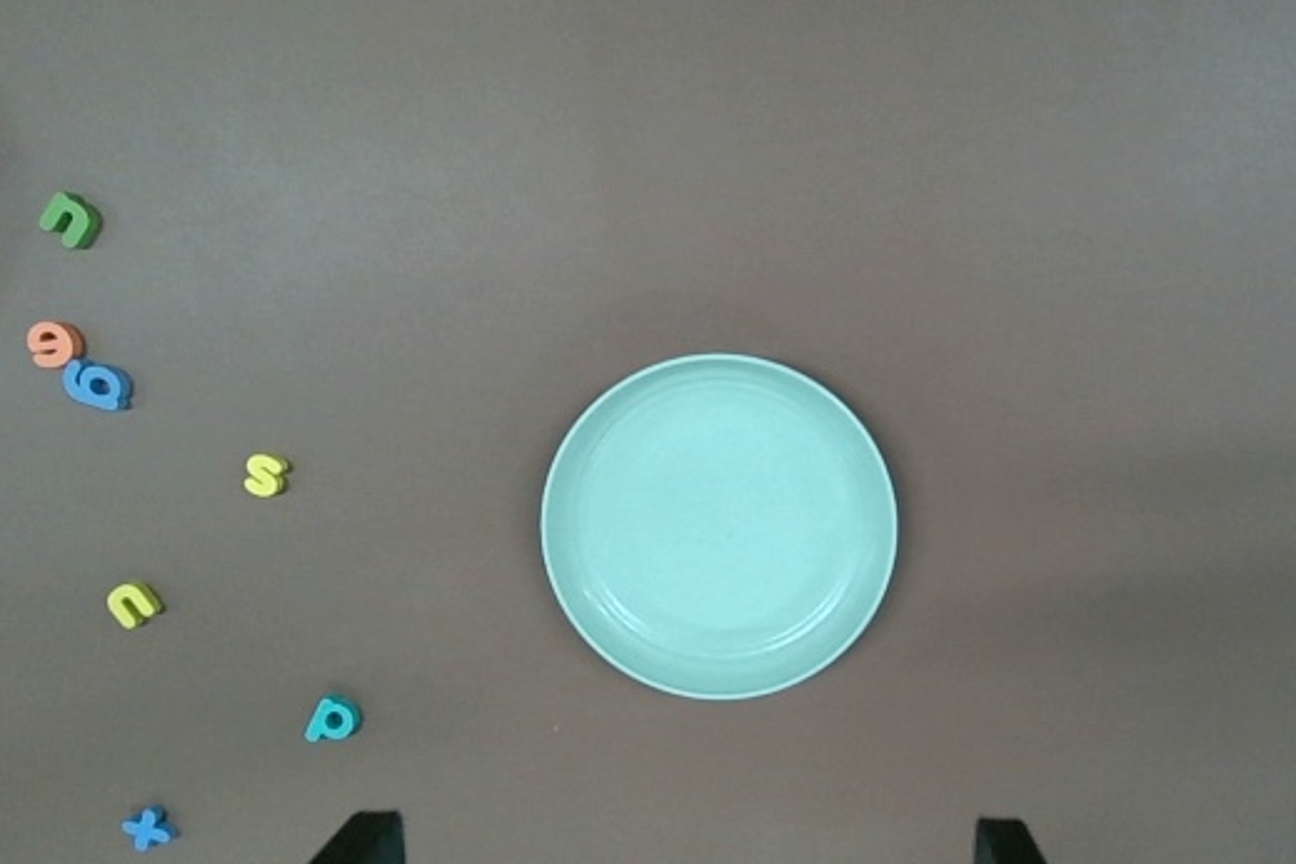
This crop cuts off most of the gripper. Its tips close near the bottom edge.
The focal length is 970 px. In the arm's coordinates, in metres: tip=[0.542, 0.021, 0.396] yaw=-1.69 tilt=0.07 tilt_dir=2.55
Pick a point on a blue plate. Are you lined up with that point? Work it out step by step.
Blue plate: pixel (720, 498)
Spot straight below the gripper: (759, 470)
Offset right in the picture ≈ -0.023 m
Offset up in the picture ≈ -0.016 m
Picture right, in the arm's axes = (cos(yaw), sin(yaw)) = (cos(-1.69), sin(-1.69)) = (-0.119, -0.993)
Picture up, in the arm's axes = (-sin(yaw), cos(yaw)) = (0.993, -0.119)
Move = offset right · picture right + offset up · picture up = -0.023 · (-0.119, -0.993) + (-0.016) · (0.993, -0.119) = (-0.013, 0.025) m
Goal = tip + move = (0.542, 0.021) + (-0.013, 0.025) = (0.529, 0.046) m
Distance to move = √((-0.013)² + 0.025²) = 0.028 m
Lined up (within 0.02 m)? 0.028 ≥ 0.02, so no
